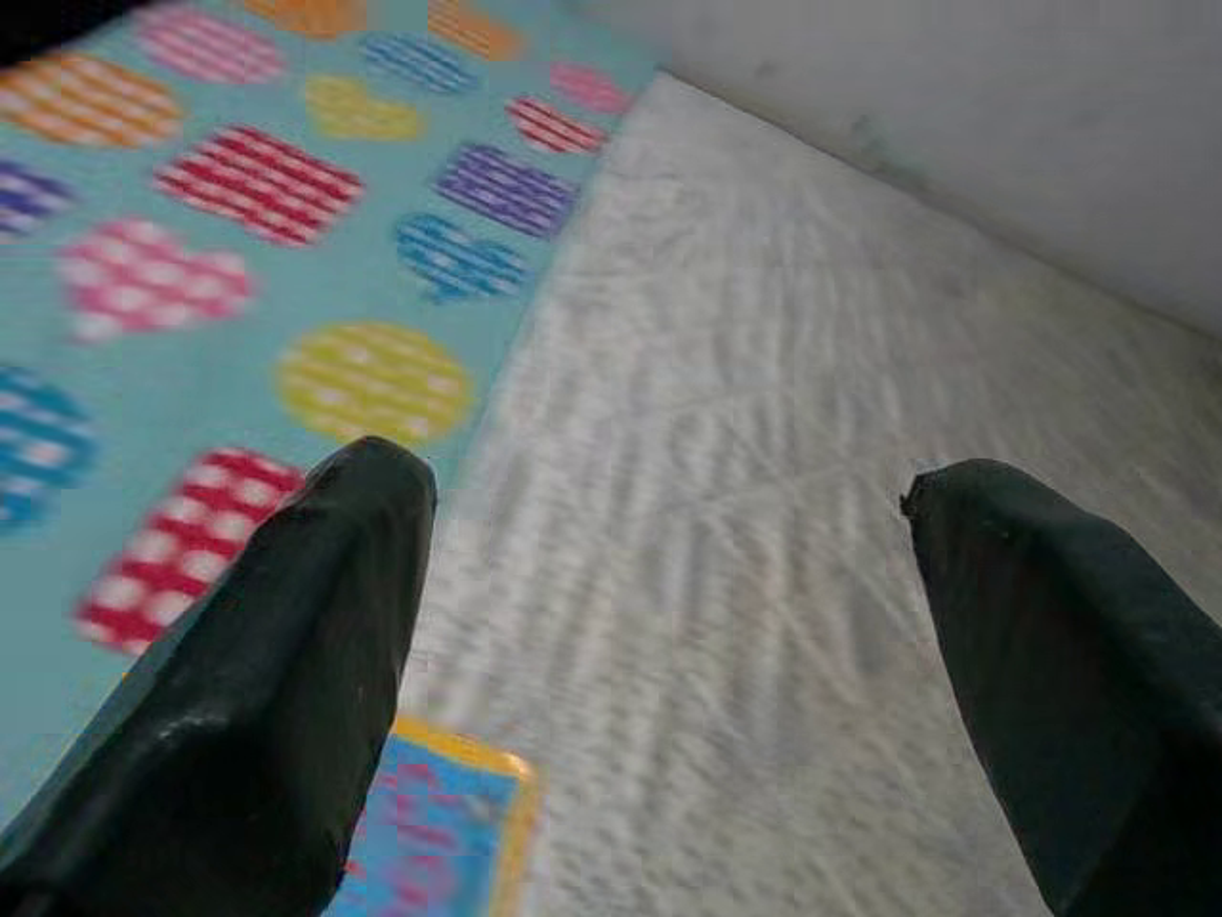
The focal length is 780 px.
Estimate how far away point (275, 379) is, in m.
0.540
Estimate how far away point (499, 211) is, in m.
0.791
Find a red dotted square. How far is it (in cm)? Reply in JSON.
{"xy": [231, 488], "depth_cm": 47.0}
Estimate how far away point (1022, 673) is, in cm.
7.8
